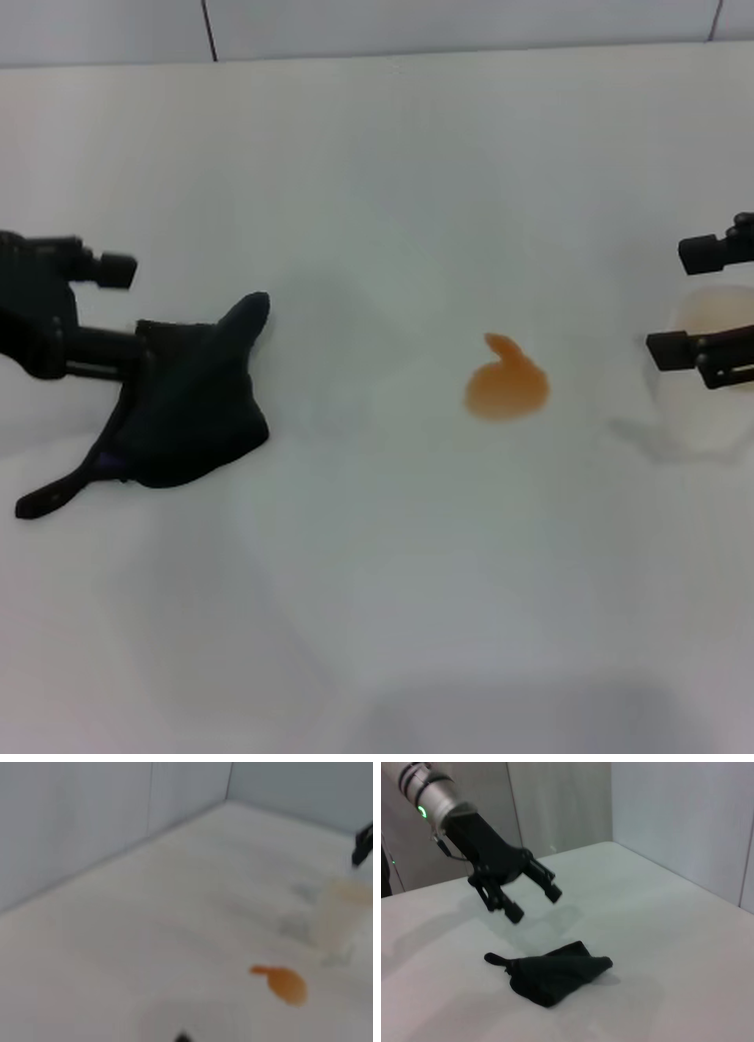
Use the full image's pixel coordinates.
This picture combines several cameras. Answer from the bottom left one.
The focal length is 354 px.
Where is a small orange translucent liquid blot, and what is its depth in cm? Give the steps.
Pixel: (282, 982)
Edge pixels: (266, 966), (305, 1000)
Span in pixels = √((305 - 266)² + (1000 - 966)²) = 52 px
Real span ≈ 5.6 cm
Distance from the camera = focal length · real span / span in pixels = 354 · 5.6 / 52 = 38.1 cm
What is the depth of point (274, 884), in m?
0.60
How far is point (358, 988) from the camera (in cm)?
41.5
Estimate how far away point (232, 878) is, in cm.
59.1
